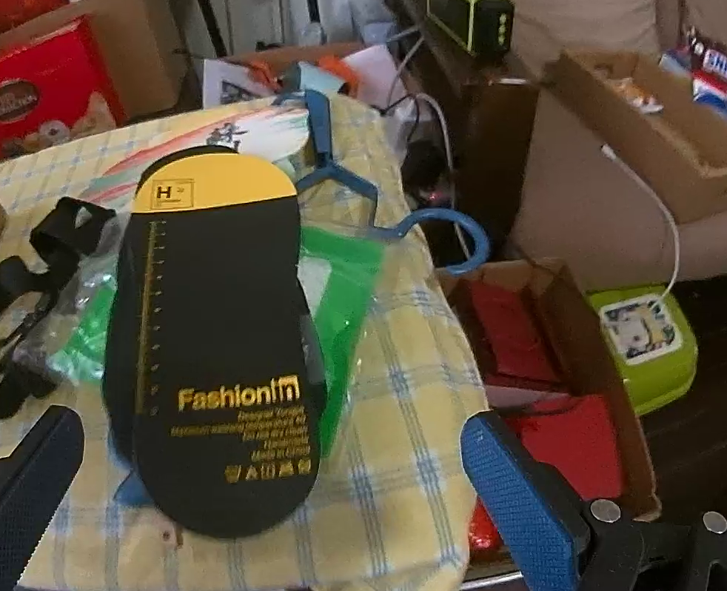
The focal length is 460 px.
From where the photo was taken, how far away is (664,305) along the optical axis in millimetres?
625

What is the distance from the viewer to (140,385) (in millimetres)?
166

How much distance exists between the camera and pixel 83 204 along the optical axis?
0.875ft

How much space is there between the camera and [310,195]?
30.8 centimetres

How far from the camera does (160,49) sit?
671 millimetres

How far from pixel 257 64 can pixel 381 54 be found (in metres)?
0.233

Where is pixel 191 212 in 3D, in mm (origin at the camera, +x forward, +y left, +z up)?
(229, 91, 45)

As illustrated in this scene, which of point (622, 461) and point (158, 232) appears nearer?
point (158, 232)

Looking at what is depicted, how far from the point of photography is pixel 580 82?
2.189 ft

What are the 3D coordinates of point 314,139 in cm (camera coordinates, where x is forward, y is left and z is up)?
(32.8, 3.5, 11.7)

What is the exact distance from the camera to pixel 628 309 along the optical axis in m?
0.622

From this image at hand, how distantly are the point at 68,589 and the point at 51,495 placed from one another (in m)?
0.135

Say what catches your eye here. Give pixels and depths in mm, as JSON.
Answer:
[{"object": "insole", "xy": [211, 335], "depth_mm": 184}]

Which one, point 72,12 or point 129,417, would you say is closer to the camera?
point 129,417

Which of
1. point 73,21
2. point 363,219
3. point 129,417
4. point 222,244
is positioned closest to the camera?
point 129,417

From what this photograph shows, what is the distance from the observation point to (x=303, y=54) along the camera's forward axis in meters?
0.758

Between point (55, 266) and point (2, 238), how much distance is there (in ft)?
0.420

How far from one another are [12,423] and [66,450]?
17.6cm
